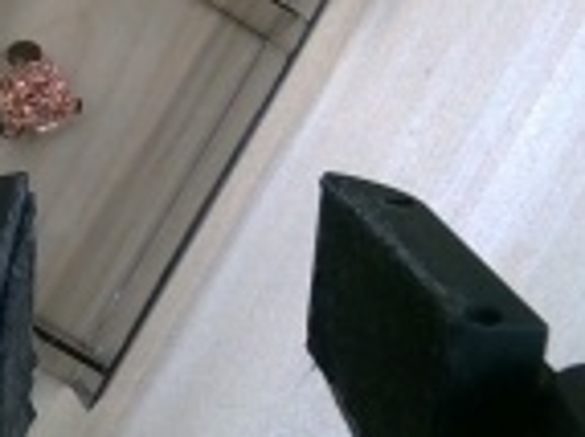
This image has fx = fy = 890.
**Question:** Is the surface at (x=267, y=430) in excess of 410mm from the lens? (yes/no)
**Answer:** no

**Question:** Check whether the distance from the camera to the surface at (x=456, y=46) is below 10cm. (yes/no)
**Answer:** no

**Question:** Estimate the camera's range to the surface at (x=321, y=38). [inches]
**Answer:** about 7.3in

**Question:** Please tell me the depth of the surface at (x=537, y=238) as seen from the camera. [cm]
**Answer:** about 19.5cm

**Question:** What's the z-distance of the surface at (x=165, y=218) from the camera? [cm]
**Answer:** about 17.4cm

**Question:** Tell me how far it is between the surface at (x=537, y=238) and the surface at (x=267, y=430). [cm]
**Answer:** about 6.8cm

